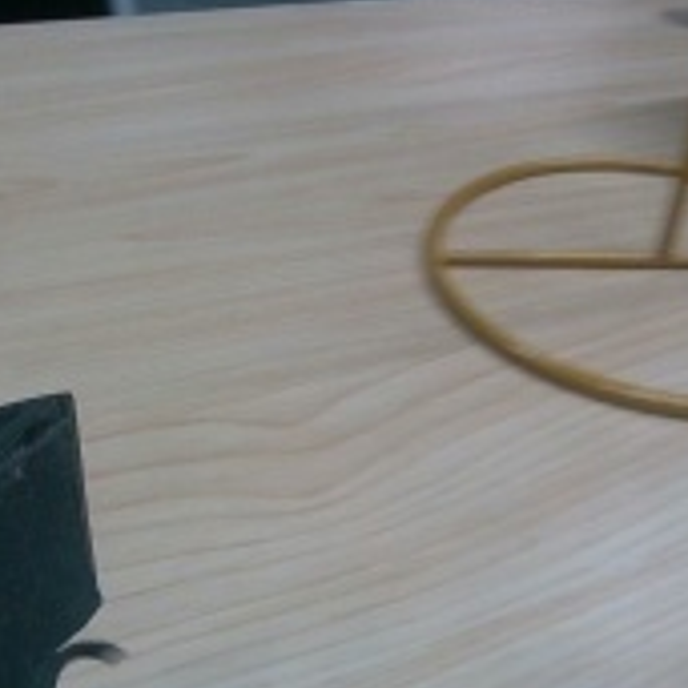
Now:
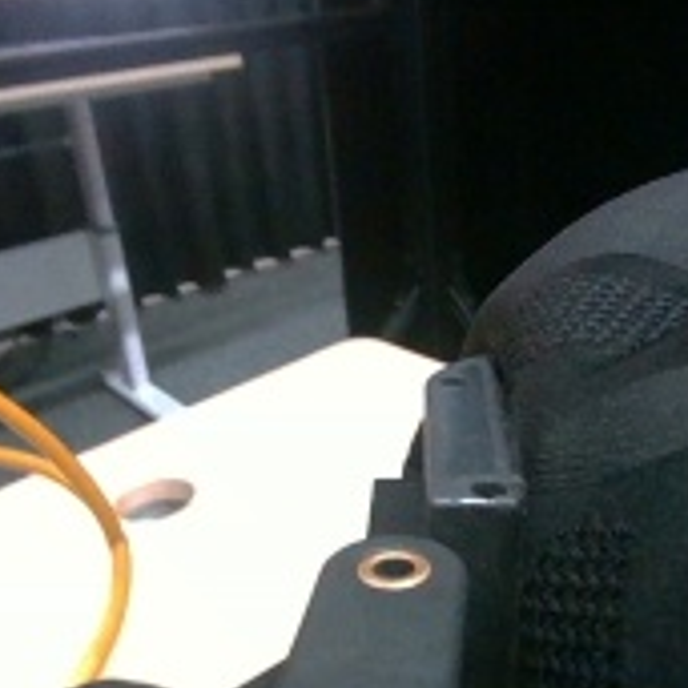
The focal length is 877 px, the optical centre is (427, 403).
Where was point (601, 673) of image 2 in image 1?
moved
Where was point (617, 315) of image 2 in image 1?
out of view
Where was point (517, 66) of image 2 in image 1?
out of view
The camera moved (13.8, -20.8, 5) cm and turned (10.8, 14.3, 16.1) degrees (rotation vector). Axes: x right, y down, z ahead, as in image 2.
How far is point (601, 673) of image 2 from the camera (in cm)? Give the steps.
Same point in image 1: it moved, so can't triangulate
Depth ~ 7.5 cm
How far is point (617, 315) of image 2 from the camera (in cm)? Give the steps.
Same point in image 1: out of view, so can't triangulate
Depth ~ 9.8 cm
